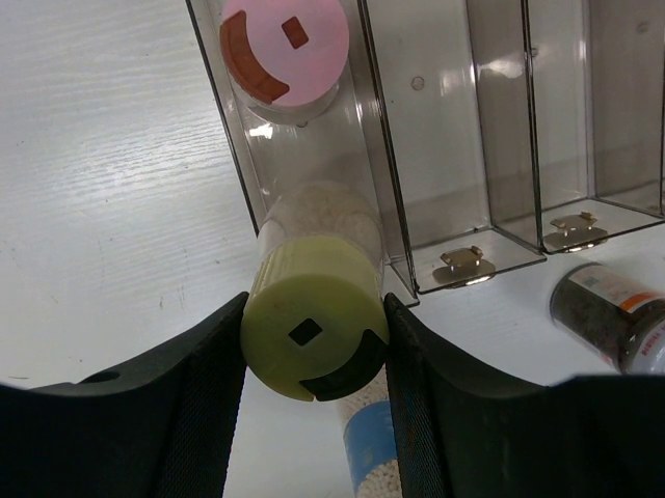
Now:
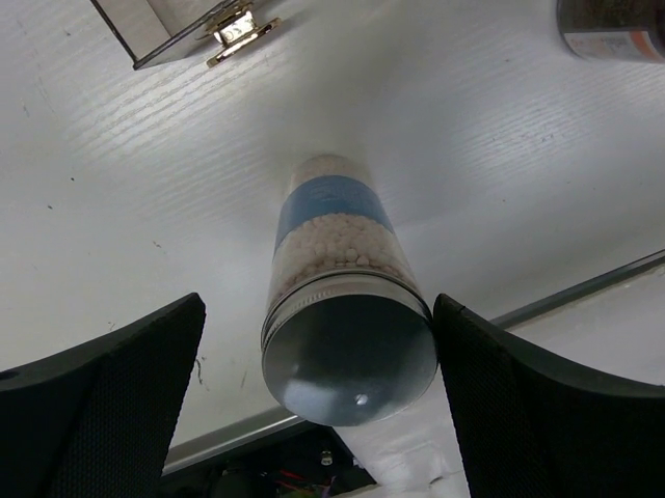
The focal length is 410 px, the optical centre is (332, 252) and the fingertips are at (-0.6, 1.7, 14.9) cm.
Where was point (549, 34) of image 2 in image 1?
[544, 313]
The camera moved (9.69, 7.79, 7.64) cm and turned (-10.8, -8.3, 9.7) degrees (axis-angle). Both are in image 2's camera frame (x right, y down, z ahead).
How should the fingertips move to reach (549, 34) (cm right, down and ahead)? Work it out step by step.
Same point in image 1: (544, 313)
Lens distortion: small
With the camera's turn undone = (544, 313) rotated by (10.8, 8.3, -9.7) degrees = (627, 192)
Disparity in y = 192 - 34 = 158 px
Pixels from centre = 192 - 252 = -60 px
Depth = (focal length · move down - pixels from centre · move ahead) / disparity = (410 · 7.79 - (-60) · 7.64) / 158 = (3193.9 - (-458.4)) / 158 = 3652.3 / 158 = 23.1 cm
Right of the camera ≈ 12.4 cm
Down from the camera ≈ -12.5 cm
From the fingertips = (right, down, depth) - fingertips = (12.4, -12.5, 23.1) - (-0.6, 1.7, 14.9) = (13.0, -14.2, 8.2) cm
Between the fingers? no
